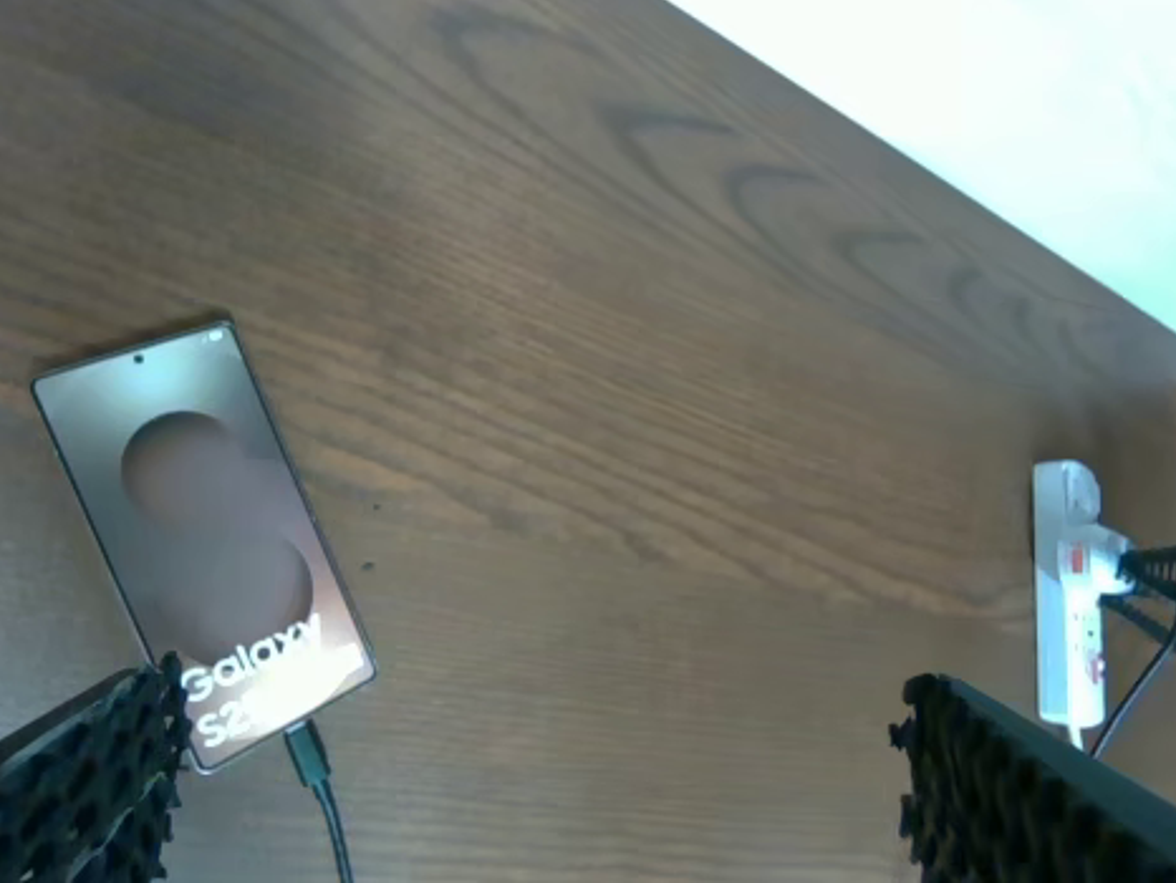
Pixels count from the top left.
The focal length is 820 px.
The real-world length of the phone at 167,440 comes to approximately 16.1 cm.
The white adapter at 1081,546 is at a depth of 62.5 cm.
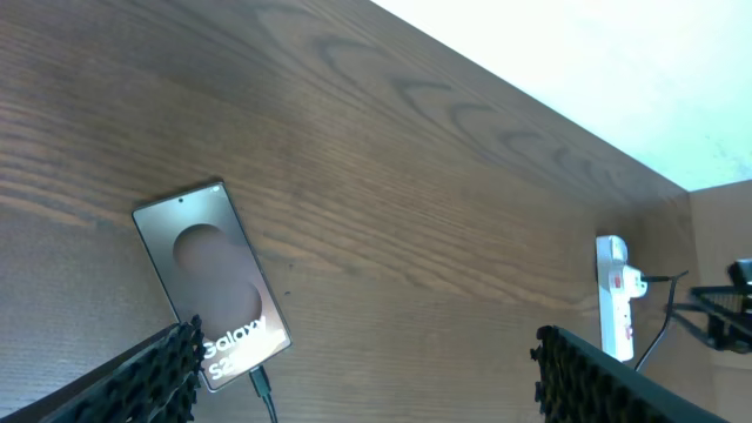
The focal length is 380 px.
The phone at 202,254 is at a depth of 32.4 cm.
